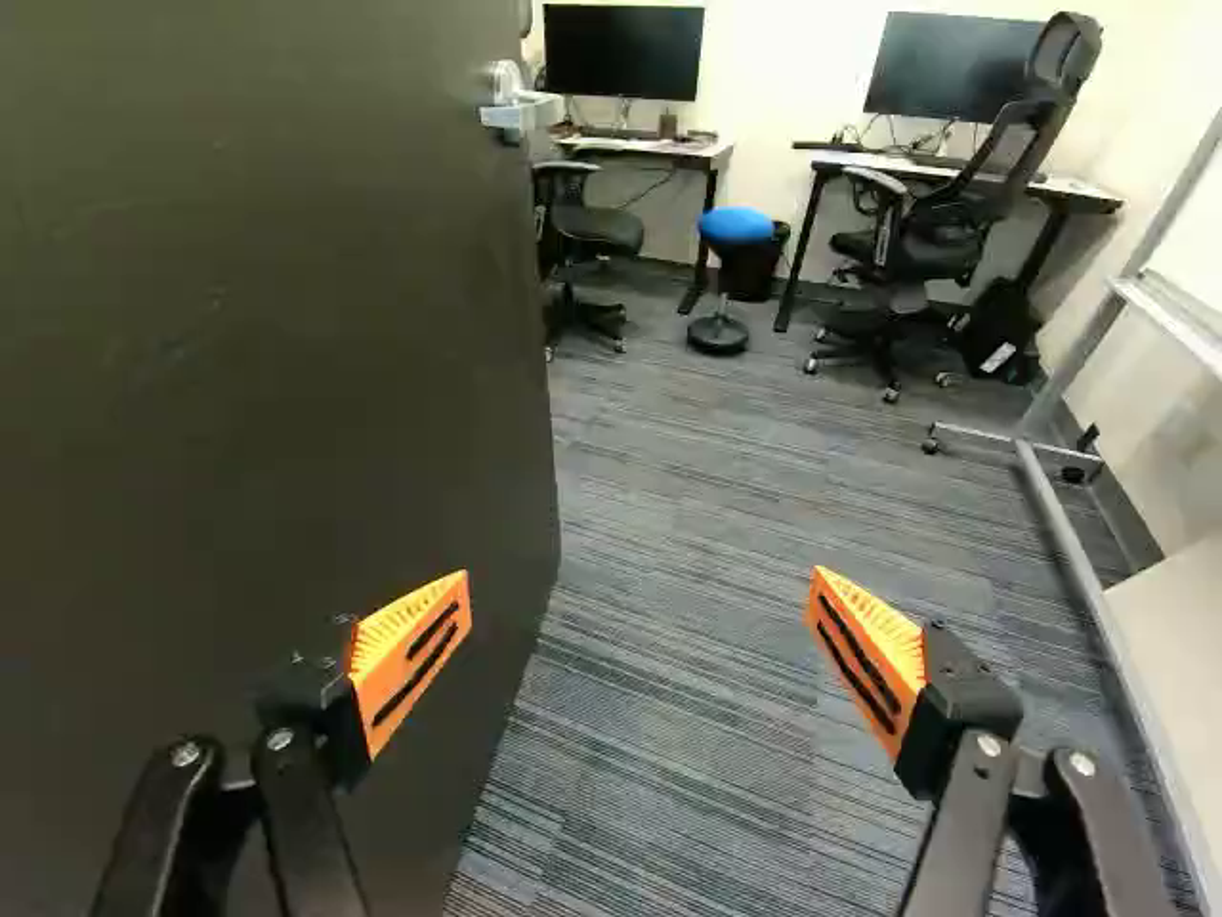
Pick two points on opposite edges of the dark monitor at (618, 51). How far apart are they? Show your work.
Real span ≈ 79.2 cm
Edges: (547, 49), (699, 54)
Span in the image = sqrt((699 - 547)^2 + (54 - 49)^2) = 152 px
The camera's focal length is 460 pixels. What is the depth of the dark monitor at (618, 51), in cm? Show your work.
Distance from the camera = focal length * real span / span in the image = 460 * 79.2 / 152 = 239.7 cm
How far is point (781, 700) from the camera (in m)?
1.024
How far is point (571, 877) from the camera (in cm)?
78.9
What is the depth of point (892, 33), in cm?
190.4
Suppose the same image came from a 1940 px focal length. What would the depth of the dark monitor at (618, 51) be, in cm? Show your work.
Distance from the camera = focal length * real span / span in the image = 1940 * 79.2 / 152 = 1010.8 cm
